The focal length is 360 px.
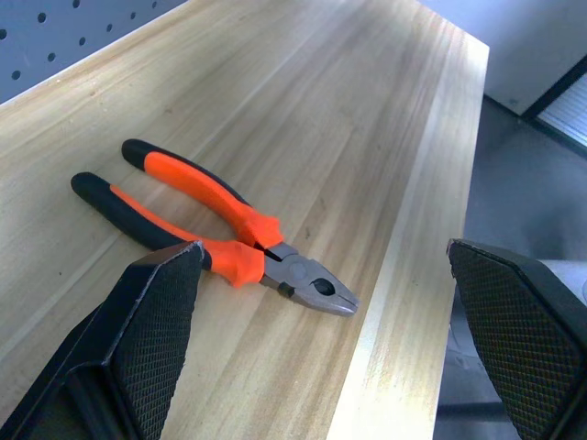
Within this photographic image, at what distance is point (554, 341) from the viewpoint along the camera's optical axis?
0.062 meters

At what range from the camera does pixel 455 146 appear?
13.05 inches

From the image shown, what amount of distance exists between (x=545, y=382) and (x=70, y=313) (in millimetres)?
171

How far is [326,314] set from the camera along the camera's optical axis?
201 mm

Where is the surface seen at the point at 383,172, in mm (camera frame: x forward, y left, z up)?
(277, -70, 39)

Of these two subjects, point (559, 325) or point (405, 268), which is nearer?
point (559, 325)

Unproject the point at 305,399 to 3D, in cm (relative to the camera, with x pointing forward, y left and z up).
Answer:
(17.5, -0.6, -8.5)

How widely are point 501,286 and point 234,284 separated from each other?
12.7cm

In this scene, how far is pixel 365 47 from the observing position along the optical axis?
0.369 m

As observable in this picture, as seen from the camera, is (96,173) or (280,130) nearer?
(96,173)

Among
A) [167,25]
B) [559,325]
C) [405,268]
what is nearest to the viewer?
[559,325]

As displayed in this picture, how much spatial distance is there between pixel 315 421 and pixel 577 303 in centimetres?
13.8

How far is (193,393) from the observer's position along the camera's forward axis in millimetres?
159

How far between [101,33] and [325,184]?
0.182 meters

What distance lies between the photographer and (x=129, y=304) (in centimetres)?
6.5

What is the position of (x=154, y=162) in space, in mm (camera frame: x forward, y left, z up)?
(198, 75, 33)

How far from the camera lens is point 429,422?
0.618ft

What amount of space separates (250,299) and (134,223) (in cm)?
6.9

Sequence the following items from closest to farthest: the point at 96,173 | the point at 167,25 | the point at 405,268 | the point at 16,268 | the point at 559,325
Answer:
the point at 559,325 → the point at 16,268 → the point at 96,173 → the point at 405,268 → the point at 167,25

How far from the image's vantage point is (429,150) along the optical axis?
1.027ft

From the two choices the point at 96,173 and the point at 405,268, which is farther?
the point at 405,268

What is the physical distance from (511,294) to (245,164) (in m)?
0.186

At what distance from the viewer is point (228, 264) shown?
177mm
